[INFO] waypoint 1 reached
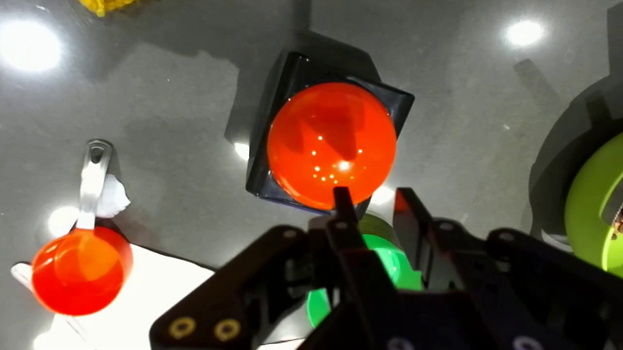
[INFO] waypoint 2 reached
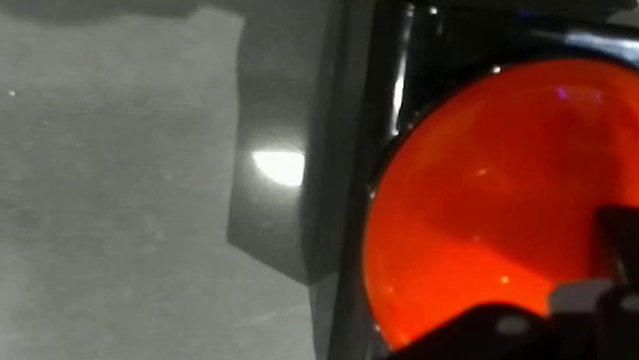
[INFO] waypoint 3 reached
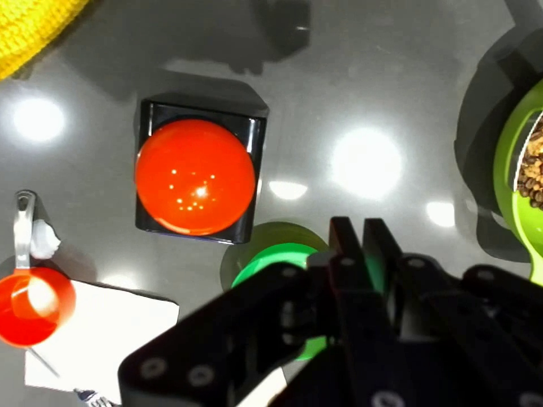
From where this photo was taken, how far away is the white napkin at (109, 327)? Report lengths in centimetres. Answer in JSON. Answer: {"value_cm": 46.4}
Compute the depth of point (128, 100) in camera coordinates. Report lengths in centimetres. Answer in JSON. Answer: {"value_cm": 38.5}
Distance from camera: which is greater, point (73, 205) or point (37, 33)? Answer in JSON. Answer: {"value": "point (73, 205)"}
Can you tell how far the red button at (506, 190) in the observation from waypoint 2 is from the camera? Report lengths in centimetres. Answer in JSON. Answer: {"value_cm": 17.2}
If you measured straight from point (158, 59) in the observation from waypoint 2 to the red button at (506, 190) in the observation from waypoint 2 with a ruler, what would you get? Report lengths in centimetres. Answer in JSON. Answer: {"value_cm": 13.4}
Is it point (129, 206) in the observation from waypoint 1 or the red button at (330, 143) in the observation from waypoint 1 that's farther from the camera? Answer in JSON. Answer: {"value": "point (129, 206) in the observation from waypoint 1"}
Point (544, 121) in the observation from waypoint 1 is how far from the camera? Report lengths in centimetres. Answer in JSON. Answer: {"value_cm": 35.4}
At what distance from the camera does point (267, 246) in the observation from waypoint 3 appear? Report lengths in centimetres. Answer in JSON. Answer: {"value_cm": 41.6}
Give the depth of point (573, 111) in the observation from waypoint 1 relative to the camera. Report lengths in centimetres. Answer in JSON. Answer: {"value_cm": 35.4}
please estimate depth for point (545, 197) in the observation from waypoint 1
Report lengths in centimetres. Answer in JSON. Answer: {"value_cm": 38.6}
